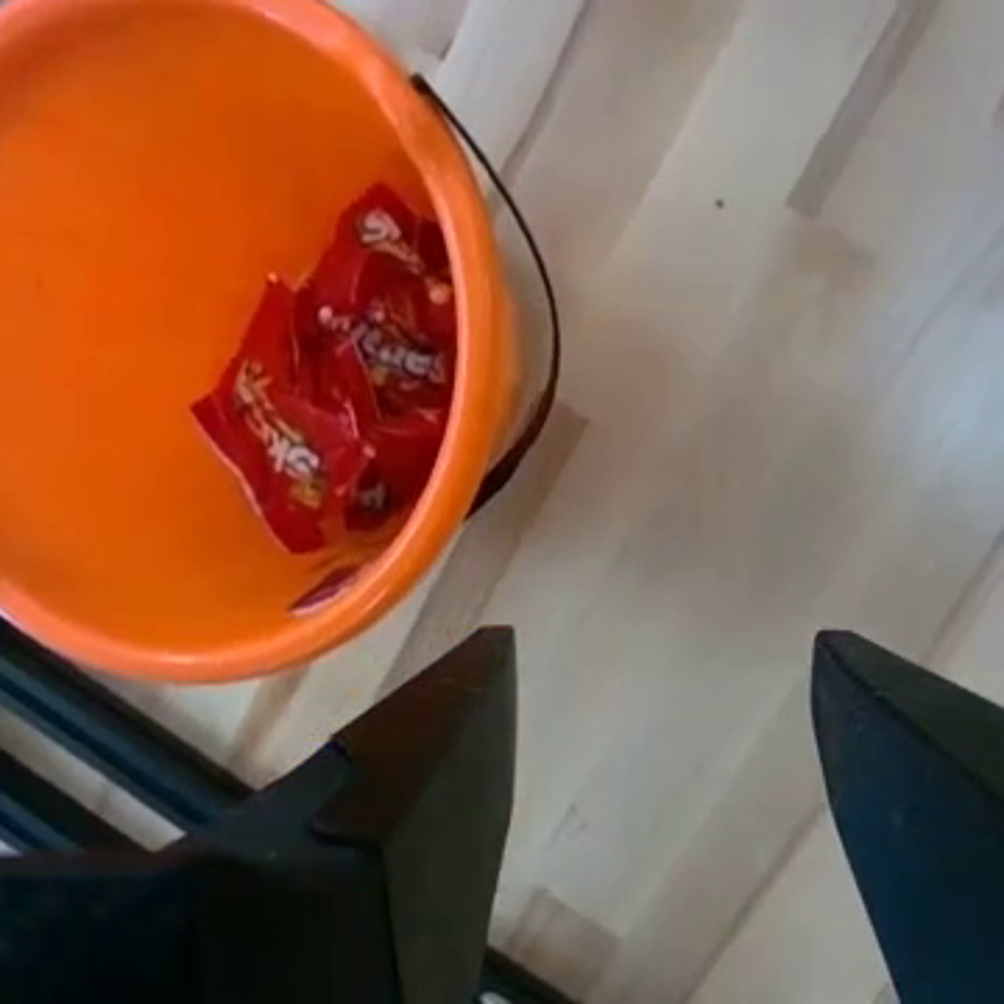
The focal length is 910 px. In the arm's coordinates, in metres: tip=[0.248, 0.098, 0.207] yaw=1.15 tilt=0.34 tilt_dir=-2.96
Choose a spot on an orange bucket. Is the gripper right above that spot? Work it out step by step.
Orange bucket: pixel (140, 140)
Spot straight below the gripper: (739, 522)
Gap right in the picture ≈ -0.160 m
Gap up in the picture ≈ 0.113 m
Picture right, in the arm's axes = (cos(yaw), sin(yaw)) = (cos(1.15), sin(1.15)) = (0.408, 0.913)
Picture up, in the arm's axes = (-sin(yaw), cos(yaw)) = (-0.913, 0.408)
Move = gap right × picture right + gap up × picture up = -0.160 × (0.408, 0.913) + 0.113 × (-0.913, 0.408) = (-0.168, -0.100) m
New position = tip + move = (0.248, 0.098) + (-0.168, -0.100) = (0.080, -0.002) m
Length of the move = √((-0.168)² + (-0.100)²) = 0.196 m
Lined up (within 0.02 m)? 0.196 ≥ 0.02, so no
